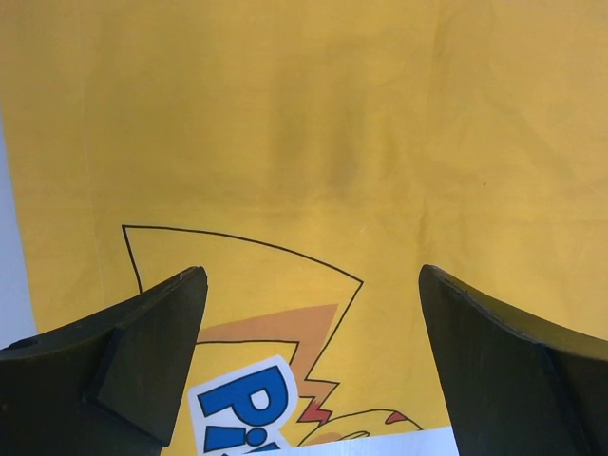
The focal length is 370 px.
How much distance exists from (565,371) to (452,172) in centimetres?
23.1

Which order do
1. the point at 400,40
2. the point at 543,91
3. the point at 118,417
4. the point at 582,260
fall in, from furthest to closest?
the point at 582,260
the point at 543,91
the point at 400,40
the point at 118,417

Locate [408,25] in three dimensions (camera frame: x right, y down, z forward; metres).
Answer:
(0.065, -0.134, 0.242)

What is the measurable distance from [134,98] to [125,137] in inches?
0.93

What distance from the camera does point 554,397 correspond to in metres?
0.066

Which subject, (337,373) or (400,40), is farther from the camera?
(337,373)

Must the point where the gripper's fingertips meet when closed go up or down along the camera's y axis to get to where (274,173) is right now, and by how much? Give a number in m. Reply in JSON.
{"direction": "up", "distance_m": 0.056}

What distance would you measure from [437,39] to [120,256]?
0.838ft

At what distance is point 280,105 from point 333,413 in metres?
0.248

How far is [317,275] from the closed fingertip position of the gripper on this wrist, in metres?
0.125

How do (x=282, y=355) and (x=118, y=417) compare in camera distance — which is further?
(x=282, y=355)

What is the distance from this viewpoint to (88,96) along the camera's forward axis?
0.705 ft

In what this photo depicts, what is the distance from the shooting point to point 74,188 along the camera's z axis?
8.85 inches

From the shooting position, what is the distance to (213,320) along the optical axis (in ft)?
0.871

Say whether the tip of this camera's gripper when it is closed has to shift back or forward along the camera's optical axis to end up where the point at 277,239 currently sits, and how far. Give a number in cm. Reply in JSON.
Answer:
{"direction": "forward", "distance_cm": 11.1}

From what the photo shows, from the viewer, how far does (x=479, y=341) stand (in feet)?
0.313

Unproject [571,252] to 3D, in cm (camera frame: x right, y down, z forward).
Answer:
(22.7, 2.0, 31.8)

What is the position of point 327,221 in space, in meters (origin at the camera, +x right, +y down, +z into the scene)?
(0.013, -0.005, 0.264)

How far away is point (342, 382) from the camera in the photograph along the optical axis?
0.303 metres

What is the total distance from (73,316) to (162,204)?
9.7 centimetres

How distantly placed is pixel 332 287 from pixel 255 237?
0.070m

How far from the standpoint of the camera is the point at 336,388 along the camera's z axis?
0.303 meters

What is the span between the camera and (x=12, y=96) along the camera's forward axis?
207mm

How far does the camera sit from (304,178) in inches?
9.96

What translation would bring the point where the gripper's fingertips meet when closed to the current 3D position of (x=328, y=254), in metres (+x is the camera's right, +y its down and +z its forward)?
(0.013, -0.001, 0.121)

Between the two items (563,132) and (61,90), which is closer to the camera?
(61,90)

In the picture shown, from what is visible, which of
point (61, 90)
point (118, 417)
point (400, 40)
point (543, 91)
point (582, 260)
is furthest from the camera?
point (582, 260)
